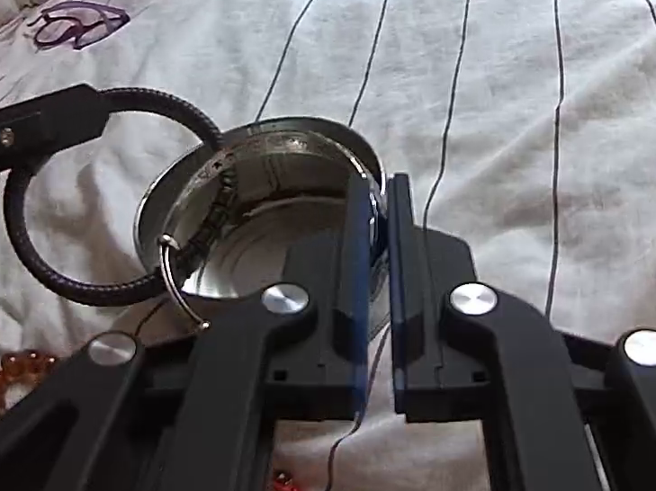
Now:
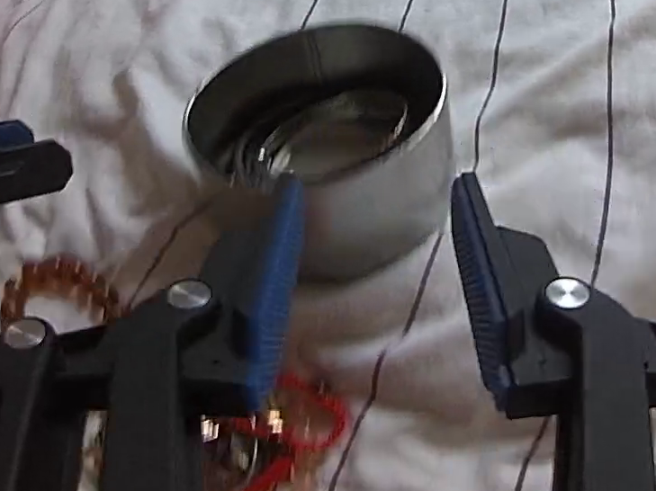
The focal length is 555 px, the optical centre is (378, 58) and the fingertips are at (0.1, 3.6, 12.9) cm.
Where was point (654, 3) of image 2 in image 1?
[603, 78]
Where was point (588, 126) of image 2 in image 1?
[534, 213]
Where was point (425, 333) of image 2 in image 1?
[374, 426]
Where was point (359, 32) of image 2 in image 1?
[305, 127]
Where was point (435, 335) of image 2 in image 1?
[383, 428]
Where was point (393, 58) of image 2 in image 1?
[338, 156]
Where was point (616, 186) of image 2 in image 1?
[561, 276]
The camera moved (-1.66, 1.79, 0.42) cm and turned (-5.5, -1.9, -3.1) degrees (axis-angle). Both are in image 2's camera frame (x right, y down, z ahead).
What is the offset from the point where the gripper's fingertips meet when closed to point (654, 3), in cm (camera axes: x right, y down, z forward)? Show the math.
Match in image 1: (603, 78)
Lens distortion: too large to triangulate
Estimated depth: about 23.7 cm
Right of the camera: about 13.0 cm
Down from the camera: about -2.6 cm
Offset = (right, down, depth) - fingertips = (13.0, -2.6, 23.7) - (0.1, 3.6, 12.9) = (12.9, -6.2, 10.8) cm
Would closing now pinch that exact spot? no
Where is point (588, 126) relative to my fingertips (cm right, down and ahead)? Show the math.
Match in image 1: (534, 213)
Lens distortion: too large to triangulate
Estimated depth: about 20.3 cm
Right of the camera: about 8.1 cm
Down from the camera: about 2.6 cm
Offset = (right, down, depth) - fingertips = (8.1, 2.6, 20.3) - (0.1, 3.6, 12.9) = (8.0, -1.0, 7.4) cm
Would closing now pinch that exact spot? no
